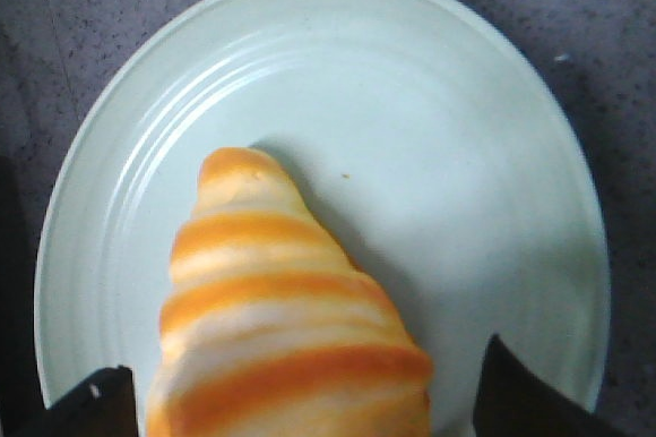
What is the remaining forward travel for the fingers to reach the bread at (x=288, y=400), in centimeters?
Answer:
0.7 cm along the approach axis.
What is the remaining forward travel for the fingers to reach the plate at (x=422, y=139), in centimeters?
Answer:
7.4 cm along the approach axis.
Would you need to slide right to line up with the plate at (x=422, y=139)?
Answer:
yep
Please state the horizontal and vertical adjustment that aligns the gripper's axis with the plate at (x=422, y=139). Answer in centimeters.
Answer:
Move 3.6 cm right and 4.3 cm up.
